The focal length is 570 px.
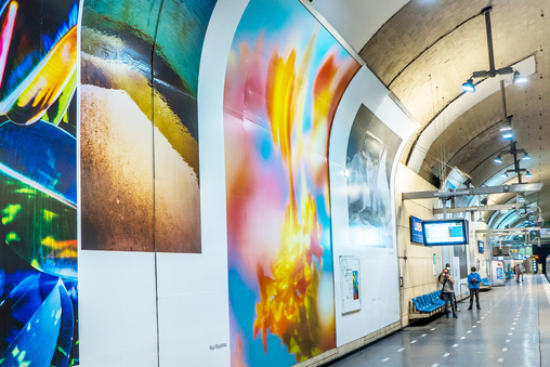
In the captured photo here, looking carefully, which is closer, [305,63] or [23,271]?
[23,271]

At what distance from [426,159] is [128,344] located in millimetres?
17097

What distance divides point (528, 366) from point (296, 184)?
188 inches

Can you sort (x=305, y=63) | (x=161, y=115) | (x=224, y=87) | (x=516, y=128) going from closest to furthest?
(x=161, y=115)
(x=224, y=87)
(x=305, y=63)
(x=516, y=128)

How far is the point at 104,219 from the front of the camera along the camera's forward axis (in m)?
5.22

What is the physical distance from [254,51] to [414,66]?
740 cm

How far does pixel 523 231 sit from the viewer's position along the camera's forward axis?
38.3 meters

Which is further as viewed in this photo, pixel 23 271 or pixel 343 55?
pixel 343 55

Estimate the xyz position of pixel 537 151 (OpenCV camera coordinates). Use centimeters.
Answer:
(1349, -163, 3042)

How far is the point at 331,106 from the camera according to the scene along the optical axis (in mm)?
10878

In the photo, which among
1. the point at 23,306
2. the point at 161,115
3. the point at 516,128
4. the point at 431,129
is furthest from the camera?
the point at 516,128

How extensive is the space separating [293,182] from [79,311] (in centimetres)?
509

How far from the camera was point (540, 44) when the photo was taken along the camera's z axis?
649 inches

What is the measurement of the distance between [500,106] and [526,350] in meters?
12.1

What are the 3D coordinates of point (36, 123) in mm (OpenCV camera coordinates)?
(-1969, -491, 4604)

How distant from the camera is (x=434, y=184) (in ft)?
75.4

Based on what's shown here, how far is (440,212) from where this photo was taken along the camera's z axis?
2326cm

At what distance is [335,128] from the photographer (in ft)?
37.1

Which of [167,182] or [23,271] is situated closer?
[23,271]

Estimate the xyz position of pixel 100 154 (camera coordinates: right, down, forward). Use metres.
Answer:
(-1.64, -0.27, 5.26)

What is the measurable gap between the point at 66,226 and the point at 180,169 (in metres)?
1.85

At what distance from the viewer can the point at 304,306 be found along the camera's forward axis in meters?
9.33

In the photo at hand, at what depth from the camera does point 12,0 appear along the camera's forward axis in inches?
176
